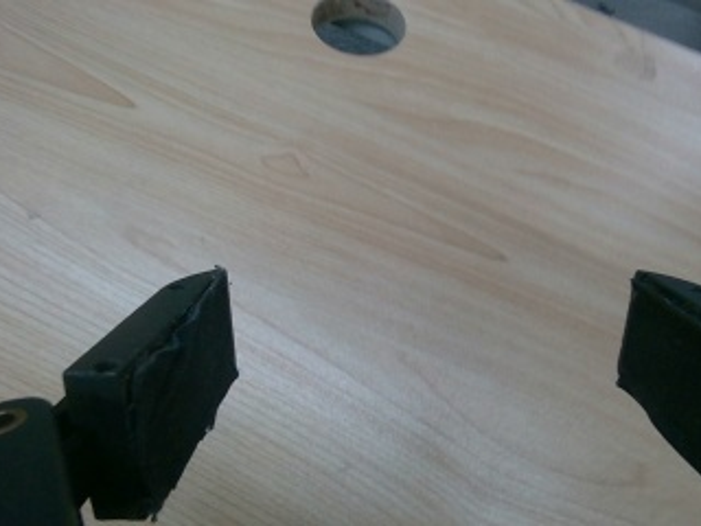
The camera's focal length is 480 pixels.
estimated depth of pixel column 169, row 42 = 9.3 in
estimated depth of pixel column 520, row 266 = 7.9 in
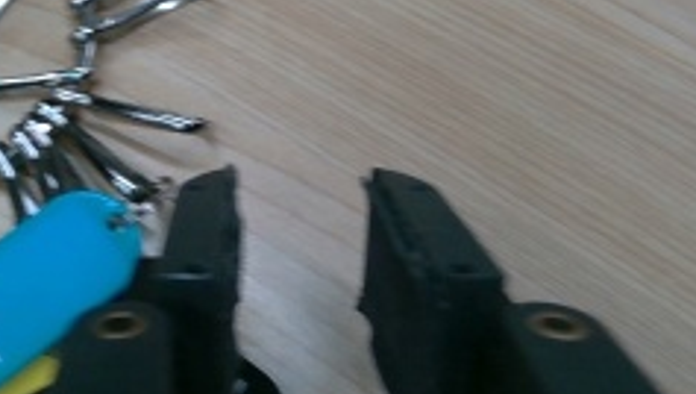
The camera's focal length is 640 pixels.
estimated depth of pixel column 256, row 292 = 5.1 in
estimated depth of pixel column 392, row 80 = 6.2 in
